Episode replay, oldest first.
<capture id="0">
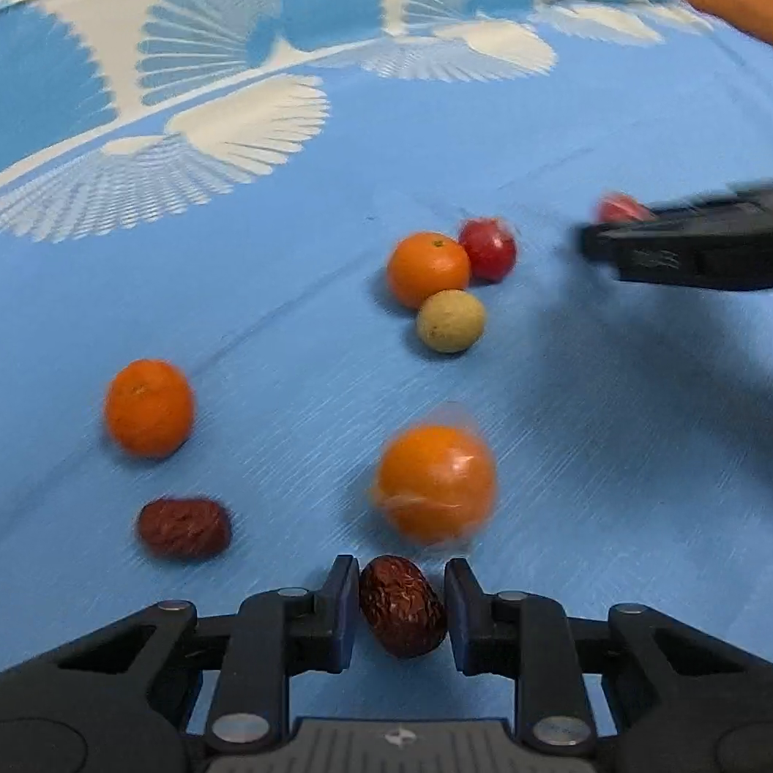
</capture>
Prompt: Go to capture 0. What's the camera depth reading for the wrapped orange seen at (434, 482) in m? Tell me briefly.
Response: The wrapped orange seen at (434, 482) sits 0.151m from the camera.

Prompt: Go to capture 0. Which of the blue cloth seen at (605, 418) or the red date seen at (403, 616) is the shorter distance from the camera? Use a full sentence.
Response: Of the two, the blue cloth seen at (605, 418) and the red date seen at (403, 616), the one nearest the camera is the red date.

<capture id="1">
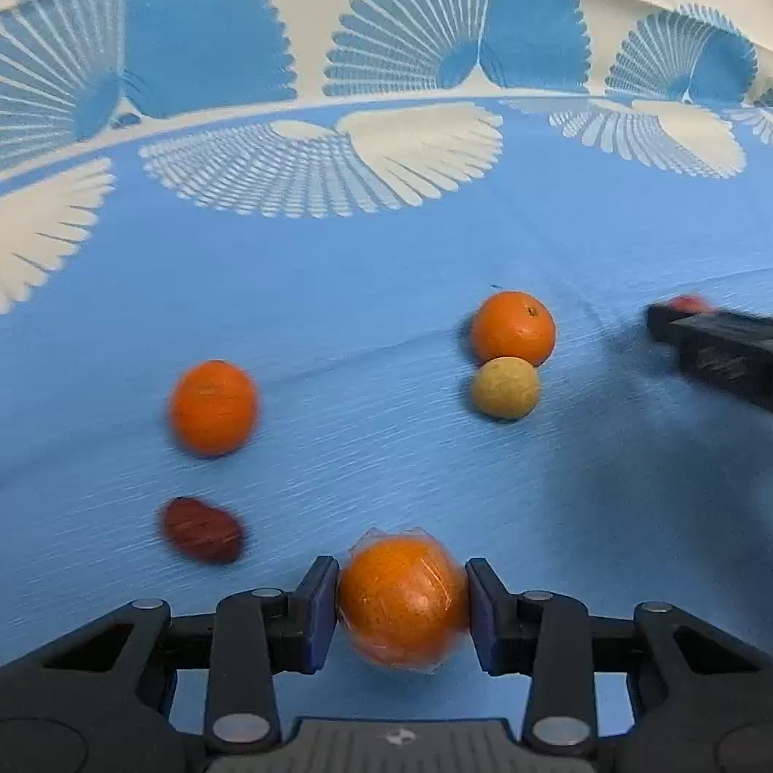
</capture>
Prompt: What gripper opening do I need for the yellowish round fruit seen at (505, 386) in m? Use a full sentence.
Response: The real-world width of the yellowish round fruit seen at (505, 386) is close to 0.029m.

